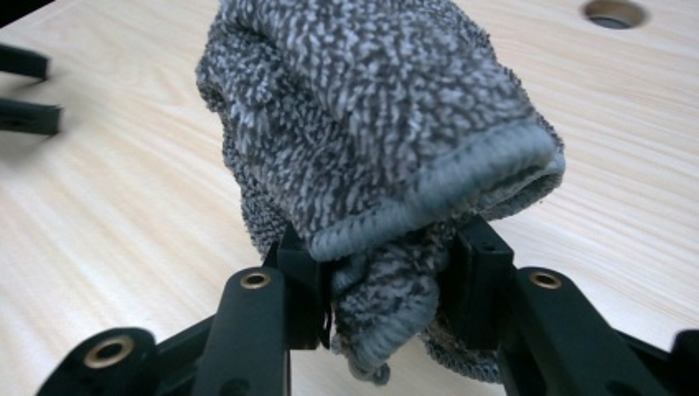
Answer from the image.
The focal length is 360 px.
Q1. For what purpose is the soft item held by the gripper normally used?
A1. Wiping, drying or cleaning.

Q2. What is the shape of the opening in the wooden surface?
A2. The opening in the wooden surface is round.

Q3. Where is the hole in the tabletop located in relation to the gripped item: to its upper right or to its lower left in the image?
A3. The hole is to the upper right of the gripped item.

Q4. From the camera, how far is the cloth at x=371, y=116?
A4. 6.3 centimeters.

